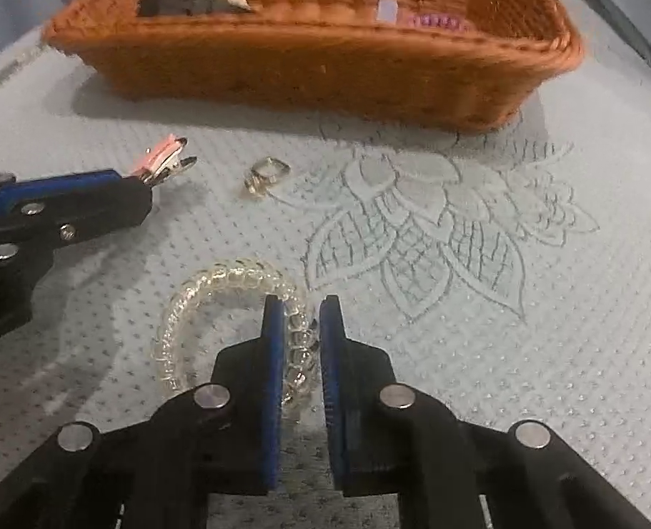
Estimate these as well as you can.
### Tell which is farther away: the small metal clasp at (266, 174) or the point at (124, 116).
the point at (124, 116)

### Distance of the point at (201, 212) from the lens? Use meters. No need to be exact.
0.18 meters

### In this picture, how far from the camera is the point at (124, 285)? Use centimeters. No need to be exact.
16 centimeters

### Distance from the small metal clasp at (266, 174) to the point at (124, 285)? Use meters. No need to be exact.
0.08 meters

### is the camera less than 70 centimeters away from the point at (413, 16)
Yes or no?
yes

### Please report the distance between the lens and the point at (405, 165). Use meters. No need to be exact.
0.19 meters

